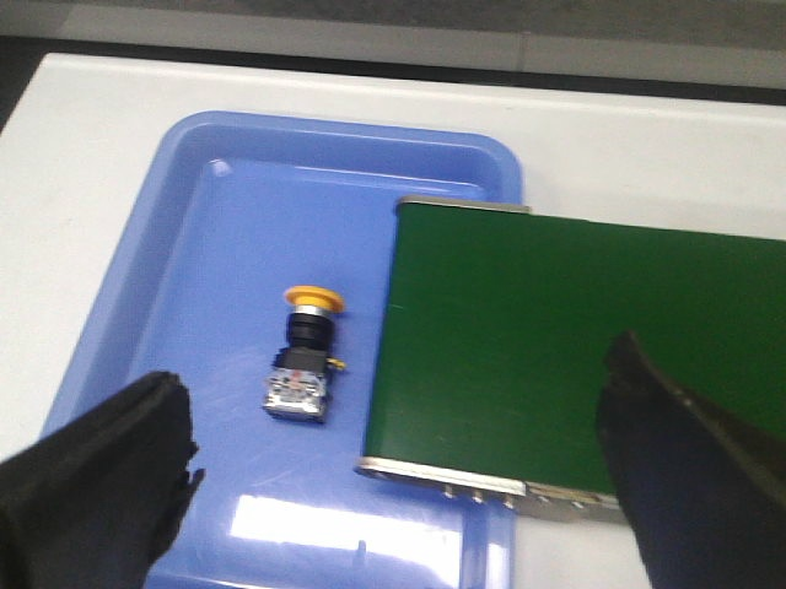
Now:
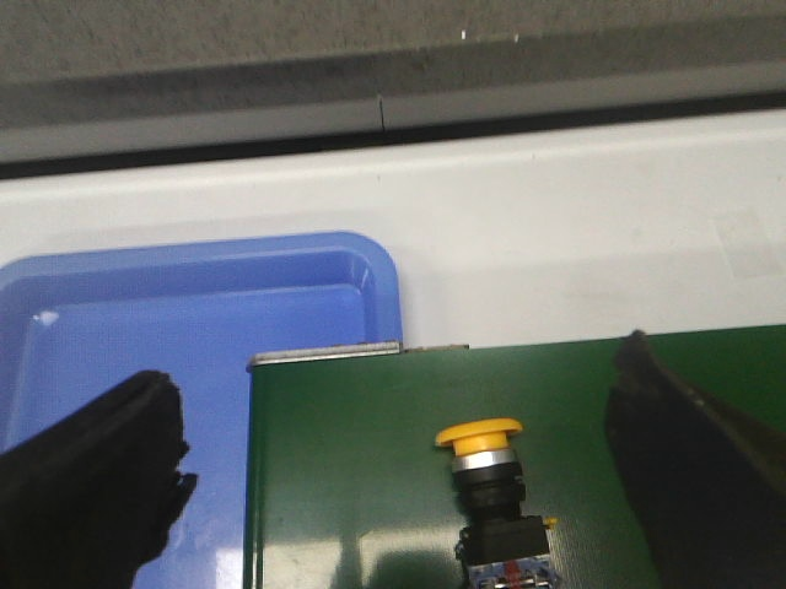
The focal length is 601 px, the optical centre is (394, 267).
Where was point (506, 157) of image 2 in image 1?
[624, 111]
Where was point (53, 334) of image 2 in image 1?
[225, 180]
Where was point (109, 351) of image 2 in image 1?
[266, 202]
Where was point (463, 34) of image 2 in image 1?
out of view
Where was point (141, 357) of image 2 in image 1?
[292, 210]
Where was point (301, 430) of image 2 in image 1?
[436, 256]
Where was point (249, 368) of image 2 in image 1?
[397, 209]
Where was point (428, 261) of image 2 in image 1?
[542, 180]
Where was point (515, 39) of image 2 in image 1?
out of view
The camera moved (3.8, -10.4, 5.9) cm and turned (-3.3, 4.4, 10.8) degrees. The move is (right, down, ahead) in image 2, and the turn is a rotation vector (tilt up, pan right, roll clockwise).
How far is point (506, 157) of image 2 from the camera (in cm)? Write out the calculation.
In image 1: (624, 111)
Lens distortion: small
Without the rotation = (624, 111) rotated by (3.3, -4.4, -10.8) degrees = (541, 42)
Shift in y = 42 - 157 = -115 px
Pixels from centre = 42 - 267 = -225 px
Depth = (focal length * move down - pixels from centre * move ahead) / shift = (601 * (-10.4) - (-225) * 5.9) / (-115) = (-6250.4 - (-1327.5)) / (-115) = -4922.9 / (-115) = 42.8 cm
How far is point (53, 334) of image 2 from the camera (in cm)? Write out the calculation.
In image 1: (225, 180)
Lens distortion: small
Without the rotation = (225, 180) rotated by (3.3, -4.4, -10.8) degrees = (155, 181)
Shift in y = 181 - 334 = -153 px
Pixels from centre = 181 - 267 = -86 px
Depth = (focal length * move down - pixels from centre * move ahead) / shift = (601 * (-10.4) - (-86) * 5.9) / (-153) = (-6250.4 - (-507.4)) / (-153) = -5743 / (-153) = 37.5 cm
